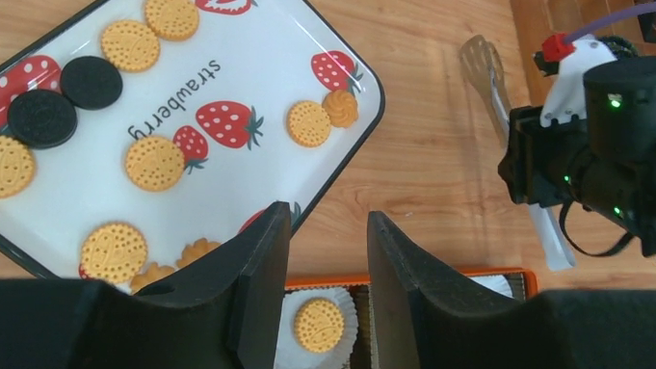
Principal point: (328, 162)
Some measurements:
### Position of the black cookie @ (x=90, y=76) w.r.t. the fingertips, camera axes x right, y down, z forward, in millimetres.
(-198, -90, 195)

